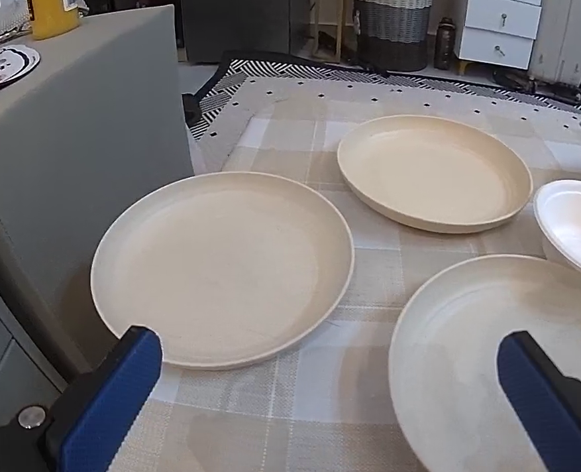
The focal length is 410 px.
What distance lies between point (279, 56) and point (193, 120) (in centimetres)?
70.3

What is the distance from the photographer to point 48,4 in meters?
0.510

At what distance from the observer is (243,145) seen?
0.539m

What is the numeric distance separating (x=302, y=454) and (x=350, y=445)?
0.033 m

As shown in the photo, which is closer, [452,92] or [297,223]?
[297,223]

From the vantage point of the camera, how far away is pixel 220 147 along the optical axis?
54.51 inches

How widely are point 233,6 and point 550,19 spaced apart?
1.641m

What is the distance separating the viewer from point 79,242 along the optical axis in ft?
1.565

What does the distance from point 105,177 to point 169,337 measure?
0.306 meters

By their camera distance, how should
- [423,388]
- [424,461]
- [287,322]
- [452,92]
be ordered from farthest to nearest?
[452,92]
[287,322]
[423,388]
[424,461]

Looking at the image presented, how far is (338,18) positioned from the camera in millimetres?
2082

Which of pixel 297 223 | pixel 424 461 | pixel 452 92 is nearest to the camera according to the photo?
pixel 424 461

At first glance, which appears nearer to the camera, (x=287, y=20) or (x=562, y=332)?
(x=562, y=332)

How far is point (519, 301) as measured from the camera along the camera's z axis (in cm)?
30.4

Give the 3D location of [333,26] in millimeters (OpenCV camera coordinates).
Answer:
(232, -1214, 2125)

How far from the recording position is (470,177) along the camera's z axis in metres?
0.470

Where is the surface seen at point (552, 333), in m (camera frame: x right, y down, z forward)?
(0.215, 0.086, 0.280)

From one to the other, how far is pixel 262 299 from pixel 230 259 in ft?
0.188

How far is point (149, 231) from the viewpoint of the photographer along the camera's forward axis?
1.231ft

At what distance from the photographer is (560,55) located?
5.378ft

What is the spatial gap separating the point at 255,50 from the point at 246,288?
1872mm

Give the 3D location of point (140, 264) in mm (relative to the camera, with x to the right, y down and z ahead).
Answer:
(-137, 27, 354)

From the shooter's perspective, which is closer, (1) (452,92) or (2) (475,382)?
(2) (475,382)
